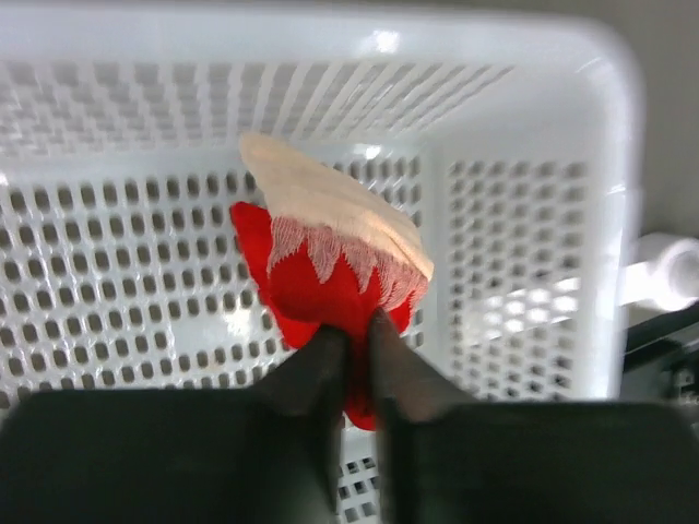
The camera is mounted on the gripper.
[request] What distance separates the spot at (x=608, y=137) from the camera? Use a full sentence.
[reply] The z-distance from the camera to the spot at (x=608, y=137) is 7 inches.
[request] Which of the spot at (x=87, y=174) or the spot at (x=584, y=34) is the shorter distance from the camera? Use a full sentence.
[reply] Comparing the spot at (x=87, y=174) with the spot at (x=584, y=34), the nearer to the camera is the spot at (x=584, y=34).
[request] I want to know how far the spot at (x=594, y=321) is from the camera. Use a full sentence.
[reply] The spot at (x=594, y=321) has a depth from the camera of 8 inches.
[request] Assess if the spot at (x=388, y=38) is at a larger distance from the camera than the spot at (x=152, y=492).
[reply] yes
